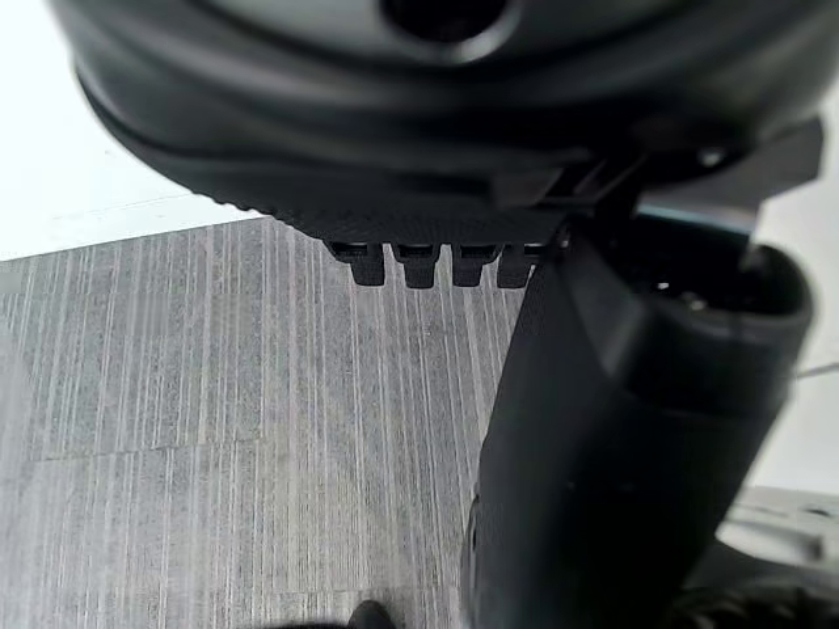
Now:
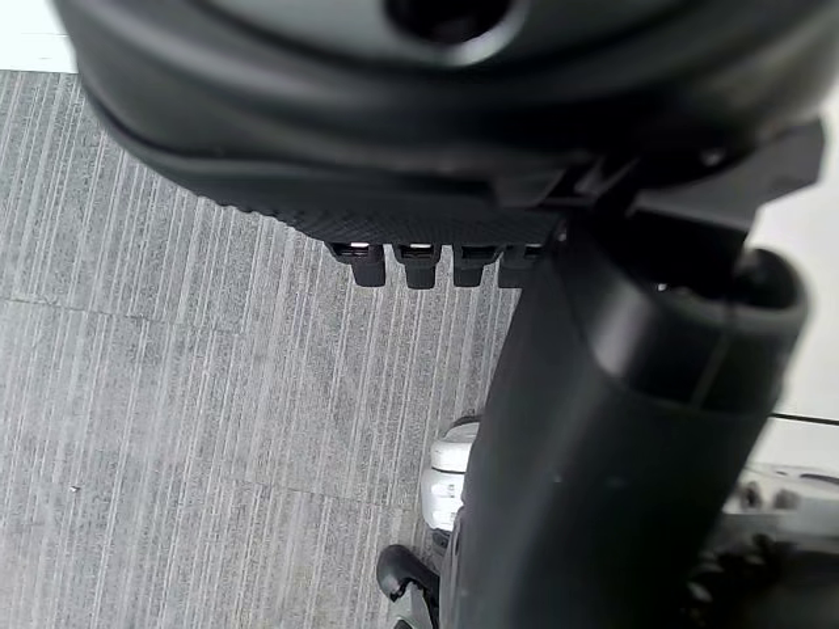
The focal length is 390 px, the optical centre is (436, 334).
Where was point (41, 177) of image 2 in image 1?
[60, 341]
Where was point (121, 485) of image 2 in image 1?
[165, 626]
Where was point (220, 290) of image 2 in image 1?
[236, 402]
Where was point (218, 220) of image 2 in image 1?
[225, 339]
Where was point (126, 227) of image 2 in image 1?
[142, 367]
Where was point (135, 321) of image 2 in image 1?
[160, 452]
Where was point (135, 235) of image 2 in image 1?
[151, 372]
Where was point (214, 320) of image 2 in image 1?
[234, 432]
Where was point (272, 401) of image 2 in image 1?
[301, 500]
